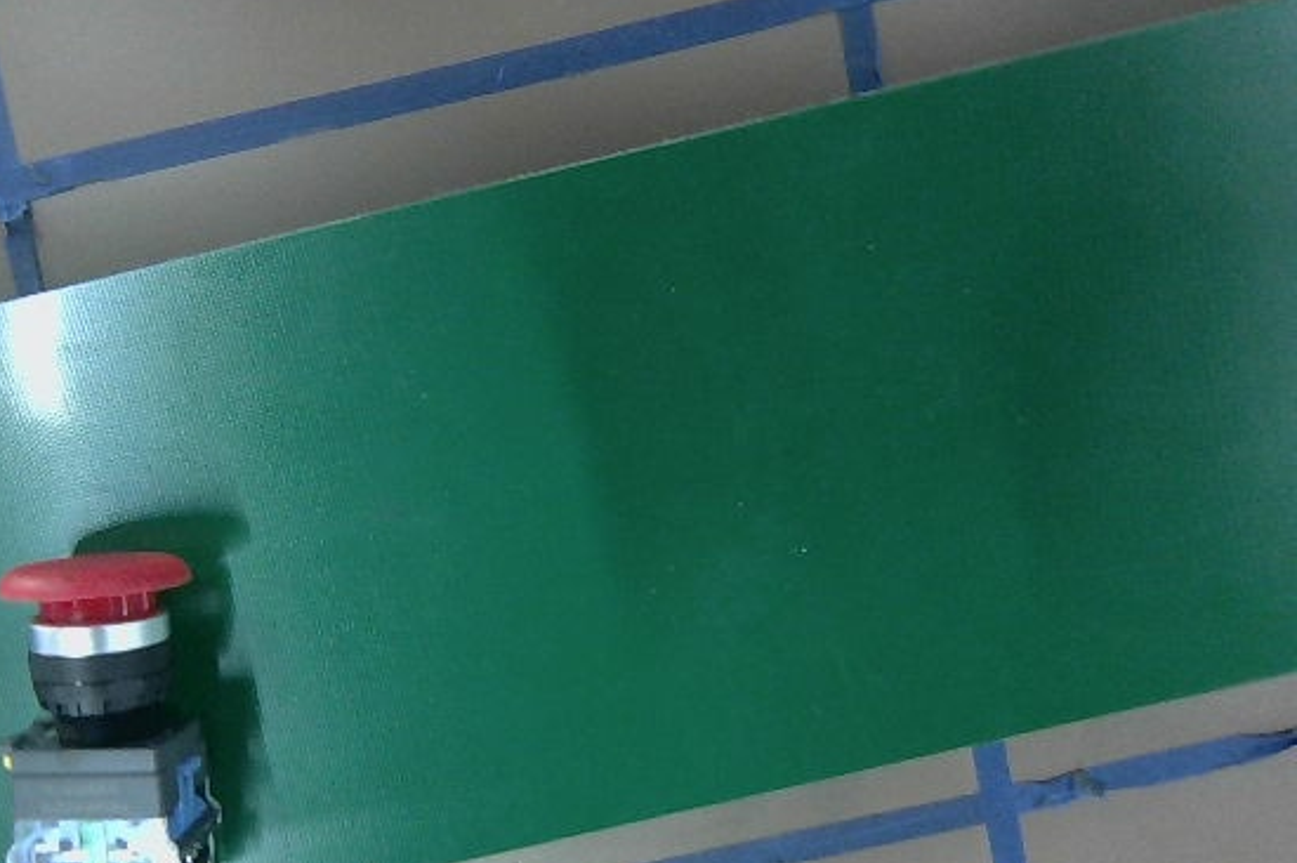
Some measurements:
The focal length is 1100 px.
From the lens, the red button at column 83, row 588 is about 9 in away.
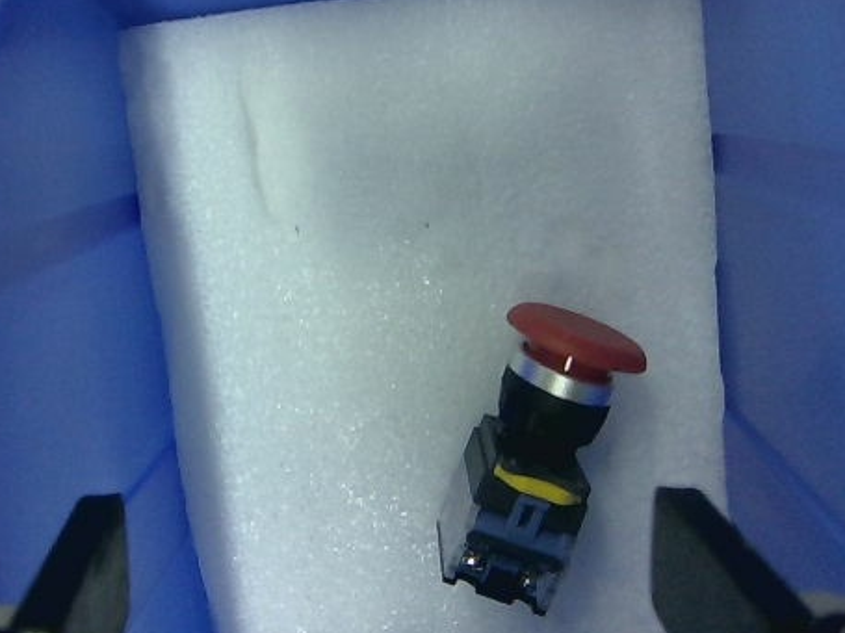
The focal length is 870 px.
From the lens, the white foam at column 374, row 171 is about 11 in away.
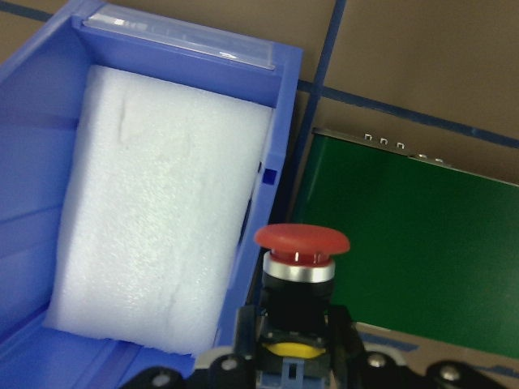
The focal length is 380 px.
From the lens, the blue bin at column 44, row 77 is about 12 in away.
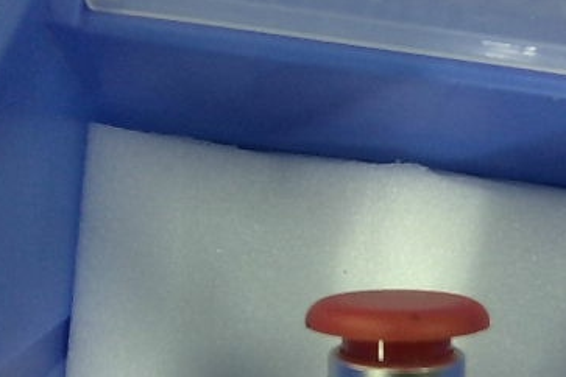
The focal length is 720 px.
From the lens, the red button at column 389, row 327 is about 6 in away.
